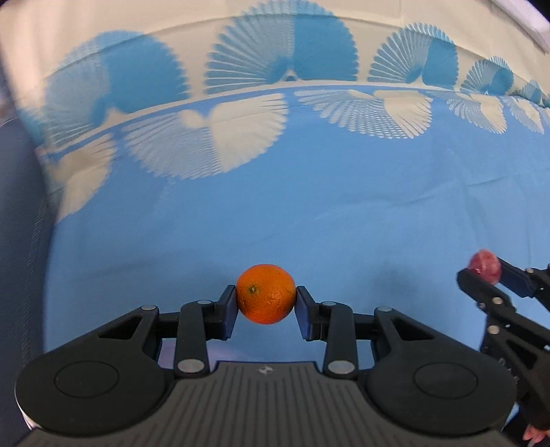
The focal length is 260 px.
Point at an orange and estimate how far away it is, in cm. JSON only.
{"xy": [266, 291], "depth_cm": 13.1}
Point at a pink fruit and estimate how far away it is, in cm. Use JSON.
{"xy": [484, 263], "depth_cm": 14.9}
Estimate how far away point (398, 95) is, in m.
0.41
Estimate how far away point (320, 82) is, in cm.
40.7
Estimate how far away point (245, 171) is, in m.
0.34
